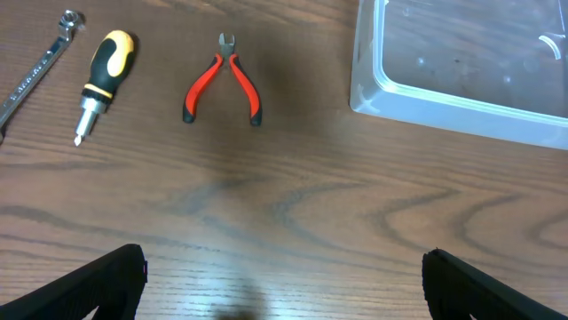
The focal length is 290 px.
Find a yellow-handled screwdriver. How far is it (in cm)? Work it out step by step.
Pixel: (113, 58)
Edge pixels: (76, 133), (126, 33)
Size in the image = sqrt((126 - 76)^2 + (133 - 33)^2) = 112 px
Real size ≈ 11.0 cm
Depth = focal length * real size / size in the image = 290 * 11.0 / 112 = 28.5 cm
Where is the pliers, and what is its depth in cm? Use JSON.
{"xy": [227, 47], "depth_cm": 32.0}
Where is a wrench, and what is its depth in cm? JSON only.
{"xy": [72, 18], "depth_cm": 29.6}
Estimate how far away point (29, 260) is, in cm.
26.3
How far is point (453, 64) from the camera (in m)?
0.355
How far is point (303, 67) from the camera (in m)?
0.331
